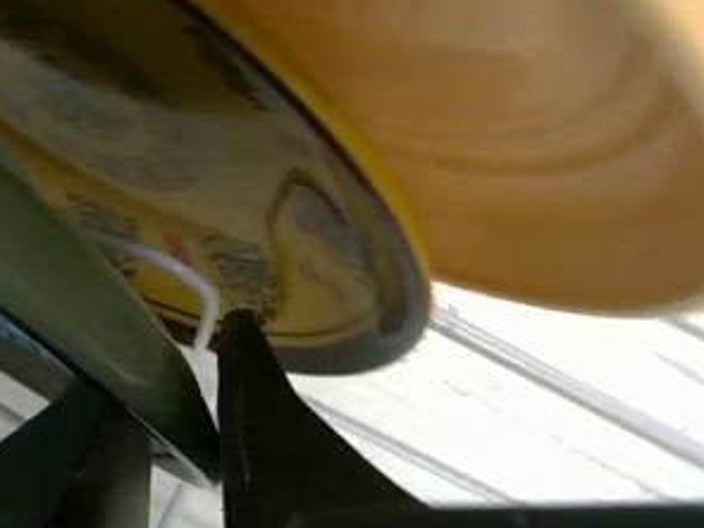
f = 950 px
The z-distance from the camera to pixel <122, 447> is 0.100 meters.
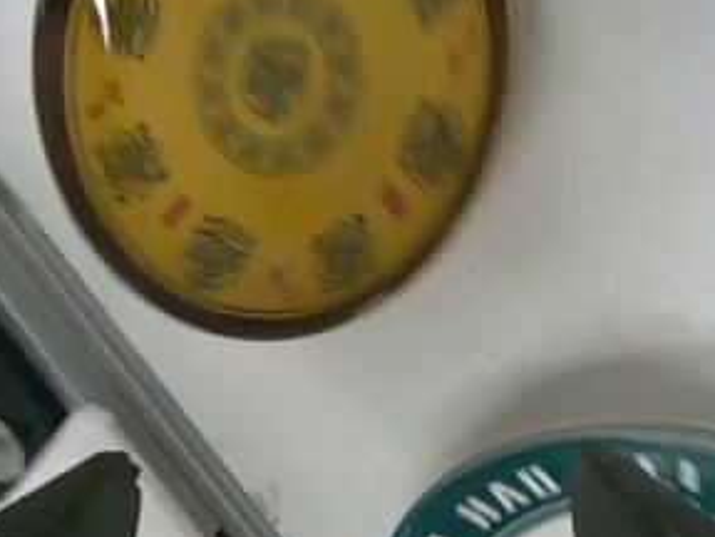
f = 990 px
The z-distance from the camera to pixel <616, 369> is 0.263 meters.
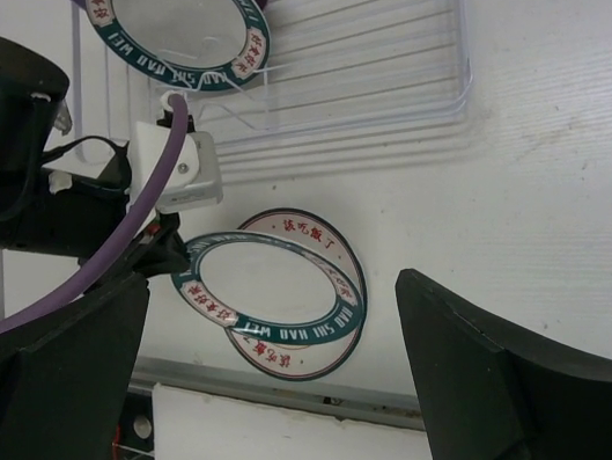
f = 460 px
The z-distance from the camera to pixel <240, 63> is 0.474 meters.
